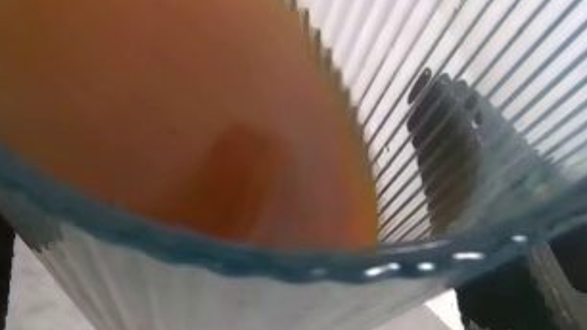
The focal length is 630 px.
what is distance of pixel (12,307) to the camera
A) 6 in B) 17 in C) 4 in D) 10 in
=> D
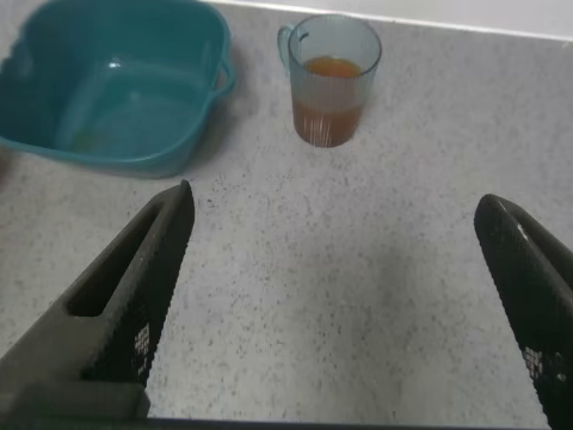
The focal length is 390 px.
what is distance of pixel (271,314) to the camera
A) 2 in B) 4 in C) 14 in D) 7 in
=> C
